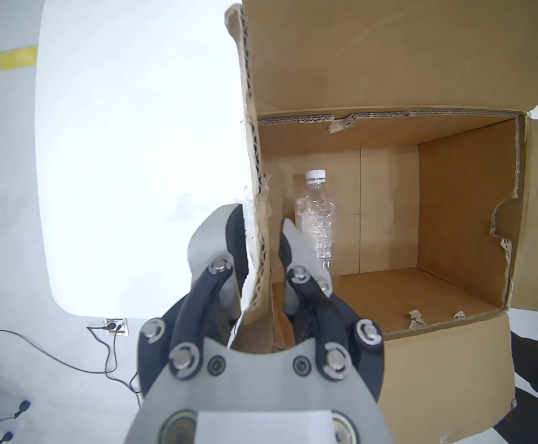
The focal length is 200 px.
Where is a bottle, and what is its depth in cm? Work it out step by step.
Pixel: (316, 219)
Edge pixels: (295, 218), (334, 221)
Size in the image = sqrt((334 - 295)^2 + (221 - 218)^2) = 39 px
Real size: about 6.3 cm
Depth = focal length * real size / size in the image = 200 * 6.3 / 39 = 32.3 cm
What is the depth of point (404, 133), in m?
0.253
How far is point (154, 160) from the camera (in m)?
0.323
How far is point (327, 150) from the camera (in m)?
0.313
